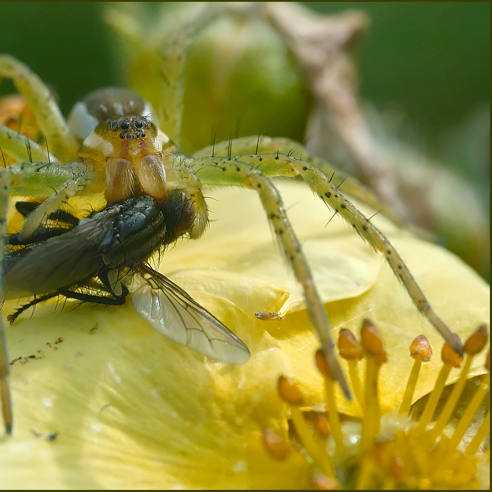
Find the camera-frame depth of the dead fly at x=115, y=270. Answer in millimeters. ~47 millimeters
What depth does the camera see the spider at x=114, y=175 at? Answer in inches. ~2.0 inches
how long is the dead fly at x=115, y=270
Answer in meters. ~0.011 meters
